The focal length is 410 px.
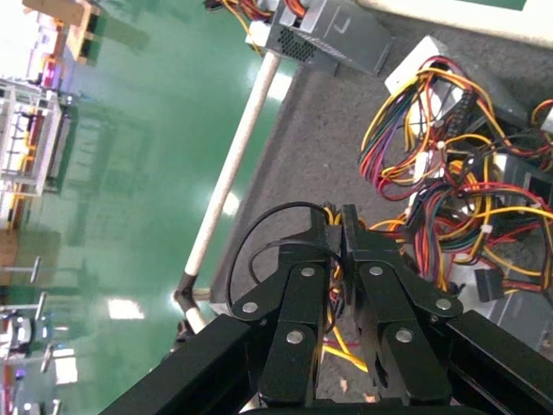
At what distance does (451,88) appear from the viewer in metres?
0.359

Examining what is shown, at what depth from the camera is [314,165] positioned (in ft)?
2.474

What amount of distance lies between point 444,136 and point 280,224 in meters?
0.487

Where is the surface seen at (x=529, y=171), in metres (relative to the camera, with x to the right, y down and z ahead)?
(0.222, -0.031, 0.342)

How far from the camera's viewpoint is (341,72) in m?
0.712

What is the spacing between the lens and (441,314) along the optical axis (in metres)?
0.101

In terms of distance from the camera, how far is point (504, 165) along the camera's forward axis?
32.5cm

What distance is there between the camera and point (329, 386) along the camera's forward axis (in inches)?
25.78

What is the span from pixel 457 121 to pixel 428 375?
0.325m

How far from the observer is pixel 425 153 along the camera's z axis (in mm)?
382

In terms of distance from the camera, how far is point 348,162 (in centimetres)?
68.8

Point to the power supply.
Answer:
(481,309)

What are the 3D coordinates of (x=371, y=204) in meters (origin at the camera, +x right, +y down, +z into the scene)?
(0.152, -0.004, 0.646)

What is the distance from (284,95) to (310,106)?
89 millimetres
